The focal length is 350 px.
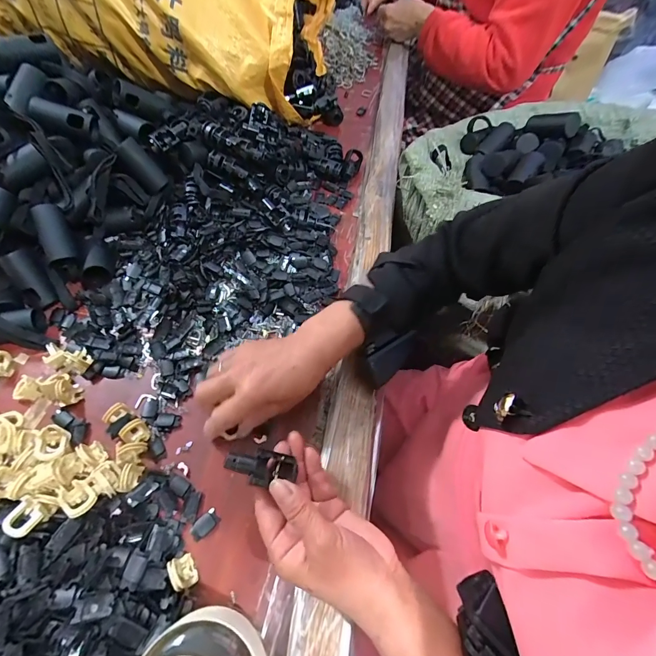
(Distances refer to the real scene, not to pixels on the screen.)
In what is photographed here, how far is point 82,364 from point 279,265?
23.6 centimetres

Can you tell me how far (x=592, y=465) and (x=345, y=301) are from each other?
0.680 ft

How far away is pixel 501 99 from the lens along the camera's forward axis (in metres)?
0.694

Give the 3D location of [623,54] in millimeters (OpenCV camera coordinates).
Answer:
(1136, -1061, 1402)

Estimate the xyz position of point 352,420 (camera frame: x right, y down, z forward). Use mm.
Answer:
(21, 87, 337)

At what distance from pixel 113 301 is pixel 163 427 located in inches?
6.23

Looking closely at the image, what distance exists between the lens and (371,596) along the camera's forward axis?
0.223 metres

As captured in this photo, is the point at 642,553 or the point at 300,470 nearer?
the point at 642,553

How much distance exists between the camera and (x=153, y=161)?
0.418 m

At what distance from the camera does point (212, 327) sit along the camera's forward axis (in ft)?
1.215

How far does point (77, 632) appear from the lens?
23.0 cm

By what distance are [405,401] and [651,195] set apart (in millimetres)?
336

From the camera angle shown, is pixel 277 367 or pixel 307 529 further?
pixel 277 367

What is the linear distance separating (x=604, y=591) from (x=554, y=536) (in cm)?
2.4

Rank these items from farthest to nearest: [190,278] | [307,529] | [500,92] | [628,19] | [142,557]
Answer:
[628,19] → [500,92] → [190,278] → [142,557] → [307,529]

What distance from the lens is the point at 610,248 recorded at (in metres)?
0.194

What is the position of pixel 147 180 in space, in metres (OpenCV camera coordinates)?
(-0.229, -0.186, 0.420)

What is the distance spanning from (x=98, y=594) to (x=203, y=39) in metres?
0.615

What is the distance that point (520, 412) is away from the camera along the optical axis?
207 millimetres

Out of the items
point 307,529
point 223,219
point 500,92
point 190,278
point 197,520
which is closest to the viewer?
point 307,529

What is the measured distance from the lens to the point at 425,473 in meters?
0.400

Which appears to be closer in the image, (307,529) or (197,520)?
(307,529)

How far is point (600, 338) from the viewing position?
19.1cm
